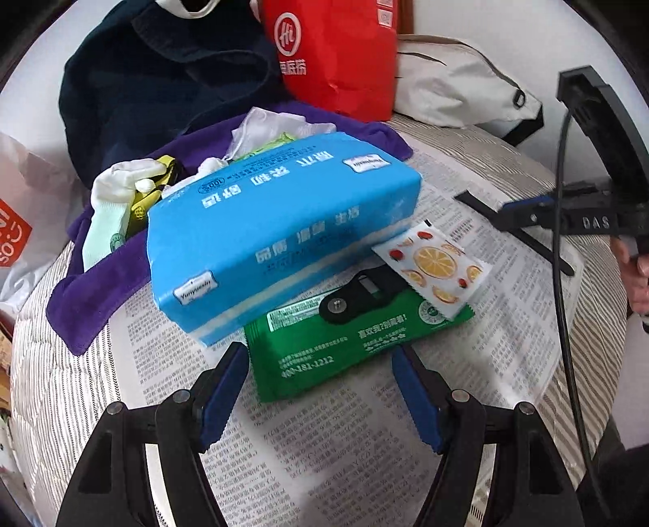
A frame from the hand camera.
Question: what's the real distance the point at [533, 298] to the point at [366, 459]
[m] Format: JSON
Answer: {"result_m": 0.153}

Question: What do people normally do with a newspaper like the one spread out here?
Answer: Read the news

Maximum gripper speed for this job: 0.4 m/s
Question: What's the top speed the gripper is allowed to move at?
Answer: 0.4 m/s

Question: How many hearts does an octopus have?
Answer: An octopus has three hearts.

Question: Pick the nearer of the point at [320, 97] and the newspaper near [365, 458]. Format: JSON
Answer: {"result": "newspaper near [365, 458]"}

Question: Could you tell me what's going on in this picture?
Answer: A gripper's dark jaws reach toward a cluttered surface covered with newspaper, where packets, a purple cloth and several bags are piled together.

